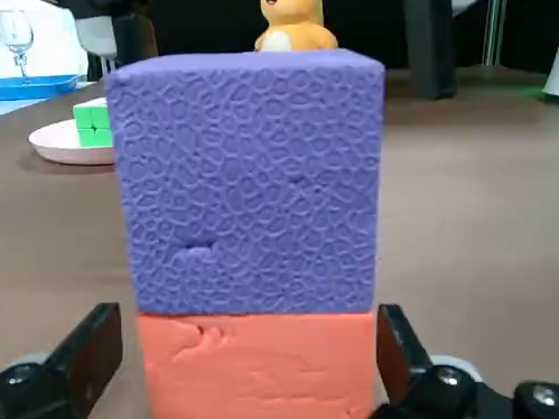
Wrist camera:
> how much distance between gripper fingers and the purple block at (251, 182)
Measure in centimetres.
7.5 centimeters in a straight line.
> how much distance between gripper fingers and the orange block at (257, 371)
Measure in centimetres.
4.4 centimeters in a straight line.
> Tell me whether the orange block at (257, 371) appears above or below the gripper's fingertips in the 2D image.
The orange block at (257, 371) appears below the gripper's fingertips in the 2D image.
